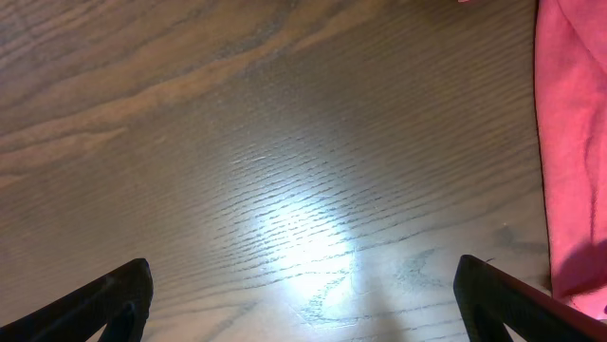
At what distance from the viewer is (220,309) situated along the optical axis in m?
0.283

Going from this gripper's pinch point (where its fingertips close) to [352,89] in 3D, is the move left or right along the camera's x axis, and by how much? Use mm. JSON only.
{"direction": "right", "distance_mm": 36}

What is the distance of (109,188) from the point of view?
25.4 cm

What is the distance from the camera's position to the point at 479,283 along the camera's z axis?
83 mm

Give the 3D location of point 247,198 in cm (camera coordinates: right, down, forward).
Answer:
(-4.3, 2.3, 24.6)

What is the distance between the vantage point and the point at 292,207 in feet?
0.806

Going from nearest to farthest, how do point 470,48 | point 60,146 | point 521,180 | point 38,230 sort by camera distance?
point 470,48 → point 521,180 → point 60,146 → point 38,230

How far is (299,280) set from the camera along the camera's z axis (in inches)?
10.48

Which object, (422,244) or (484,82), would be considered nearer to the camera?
(484,82)

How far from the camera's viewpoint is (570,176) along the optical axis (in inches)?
8.50

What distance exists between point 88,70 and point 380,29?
0.693 ft

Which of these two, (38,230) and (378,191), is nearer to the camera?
(378,191)

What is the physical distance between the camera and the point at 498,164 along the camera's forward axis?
221 mm

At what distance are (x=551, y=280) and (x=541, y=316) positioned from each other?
0.242m

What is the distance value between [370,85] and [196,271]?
0.213 metres

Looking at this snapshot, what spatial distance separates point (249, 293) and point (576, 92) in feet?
0.941

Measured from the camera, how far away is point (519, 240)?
238 mm

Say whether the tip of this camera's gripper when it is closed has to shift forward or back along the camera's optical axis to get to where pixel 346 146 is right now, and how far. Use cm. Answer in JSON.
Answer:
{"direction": "forward", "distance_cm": 13.2}

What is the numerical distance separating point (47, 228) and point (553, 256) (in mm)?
423

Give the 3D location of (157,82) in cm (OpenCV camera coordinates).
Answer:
(-10.4, -6.4, 22.4)

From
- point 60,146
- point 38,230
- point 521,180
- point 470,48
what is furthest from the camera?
point 38,230

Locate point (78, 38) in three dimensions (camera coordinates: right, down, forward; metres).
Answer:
(-0.159, -0.094, 0.218)

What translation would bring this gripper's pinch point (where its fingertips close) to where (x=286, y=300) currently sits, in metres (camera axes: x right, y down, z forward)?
(-0.012, 0.082, 0.179)

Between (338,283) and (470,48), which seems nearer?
(470,48)

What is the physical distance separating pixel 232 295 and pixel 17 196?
0.206m

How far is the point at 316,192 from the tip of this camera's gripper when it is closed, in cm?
14.7

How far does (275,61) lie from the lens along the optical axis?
8.37 inches
